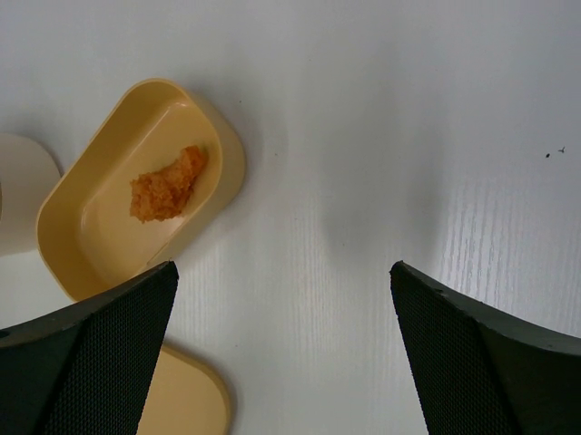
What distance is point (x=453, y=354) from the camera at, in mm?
94 millimeters.

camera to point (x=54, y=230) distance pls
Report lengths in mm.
303 millimeters.

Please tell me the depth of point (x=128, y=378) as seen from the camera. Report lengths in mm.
104 millimeters.

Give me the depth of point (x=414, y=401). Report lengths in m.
0.245 meters.

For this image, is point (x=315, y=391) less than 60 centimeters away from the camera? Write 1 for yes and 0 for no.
1

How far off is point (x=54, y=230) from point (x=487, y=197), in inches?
13.2 inches.

